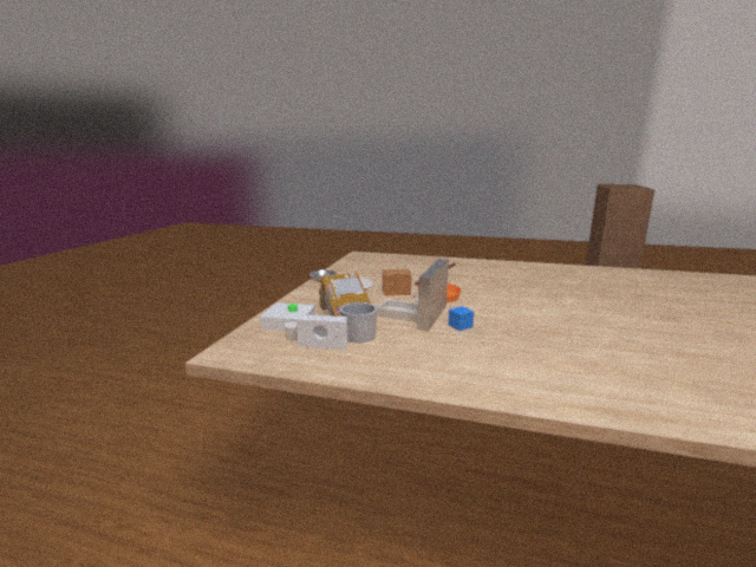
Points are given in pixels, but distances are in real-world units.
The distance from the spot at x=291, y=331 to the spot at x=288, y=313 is 8 centimeters.
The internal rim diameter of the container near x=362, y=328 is 7 centimeters.
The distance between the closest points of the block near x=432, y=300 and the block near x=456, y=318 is 3 centimeters.
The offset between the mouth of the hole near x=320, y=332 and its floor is 1 centimeter.
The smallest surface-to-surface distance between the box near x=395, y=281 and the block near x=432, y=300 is 10 centimeters.
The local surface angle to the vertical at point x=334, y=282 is 69 degrees.
